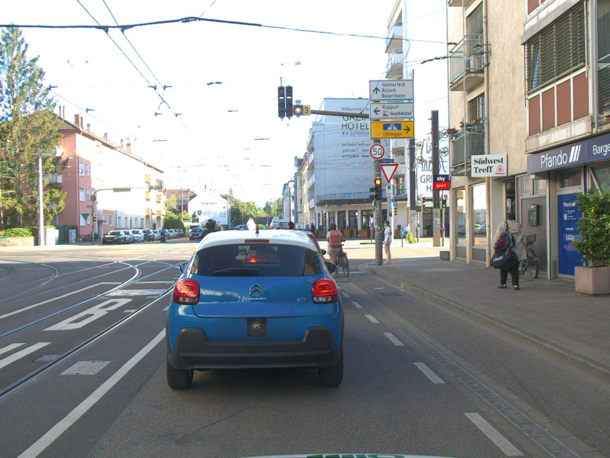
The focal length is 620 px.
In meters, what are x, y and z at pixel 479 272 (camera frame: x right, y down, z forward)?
(4.92, 1.16, 17.21)

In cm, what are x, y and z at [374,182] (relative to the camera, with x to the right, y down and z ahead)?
(840, -540, 7439)

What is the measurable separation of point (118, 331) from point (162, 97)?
1125 centimetres

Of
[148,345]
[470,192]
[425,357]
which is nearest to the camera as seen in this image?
[425,357]

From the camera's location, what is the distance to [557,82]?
1306 cm

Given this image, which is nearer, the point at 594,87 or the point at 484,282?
the point at 594,87

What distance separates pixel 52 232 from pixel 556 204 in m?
55.4

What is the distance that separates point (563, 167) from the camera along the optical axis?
13.6 metres

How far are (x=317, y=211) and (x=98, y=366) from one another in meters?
67.4

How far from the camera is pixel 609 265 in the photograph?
11398mm

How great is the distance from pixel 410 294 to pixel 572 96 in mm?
5298

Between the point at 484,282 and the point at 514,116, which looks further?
the point at 514,116

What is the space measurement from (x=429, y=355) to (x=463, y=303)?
387cm

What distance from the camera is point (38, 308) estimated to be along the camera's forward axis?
39.8 feet

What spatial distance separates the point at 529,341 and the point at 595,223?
14.5 feet

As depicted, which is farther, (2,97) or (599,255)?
(2,97)

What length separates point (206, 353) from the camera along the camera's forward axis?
5426 millimetres

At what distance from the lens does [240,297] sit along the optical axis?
5.57 meters

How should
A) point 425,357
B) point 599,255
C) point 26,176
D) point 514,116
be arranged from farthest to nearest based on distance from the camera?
point 26,176, point 514,116, point 599,255, point 425,357

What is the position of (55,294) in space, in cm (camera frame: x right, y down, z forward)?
(-577, 144, 1445)

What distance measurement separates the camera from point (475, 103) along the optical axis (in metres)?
21.0

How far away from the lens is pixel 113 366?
7001mm

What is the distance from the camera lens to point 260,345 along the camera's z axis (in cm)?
547
